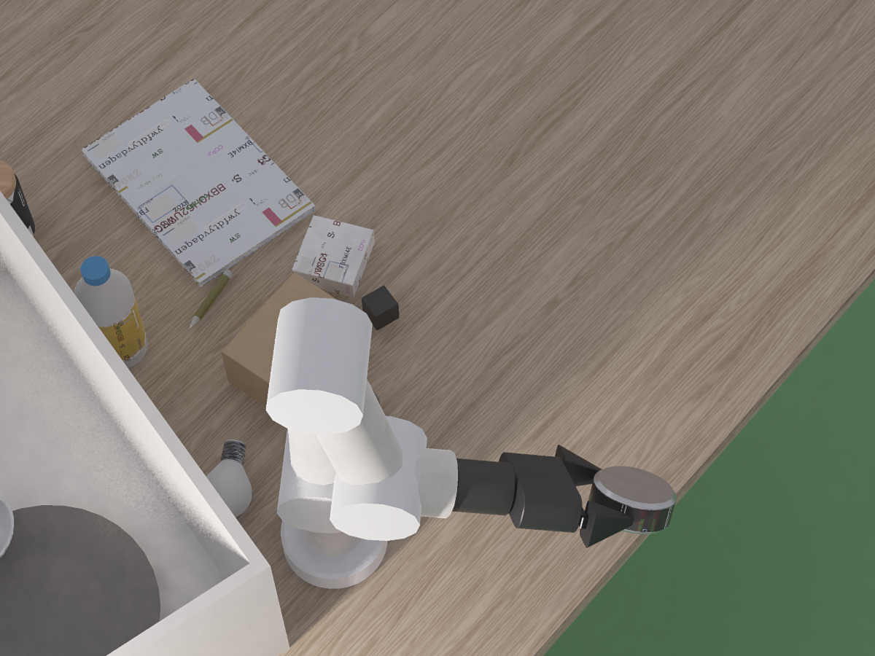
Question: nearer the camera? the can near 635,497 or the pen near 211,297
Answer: the can

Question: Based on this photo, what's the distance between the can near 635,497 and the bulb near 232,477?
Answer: roughly 0.44 meters

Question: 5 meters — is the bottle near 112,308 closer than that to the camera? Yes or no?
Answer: yes

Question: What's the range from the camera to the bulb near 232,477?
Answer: roughly 1.97 meters

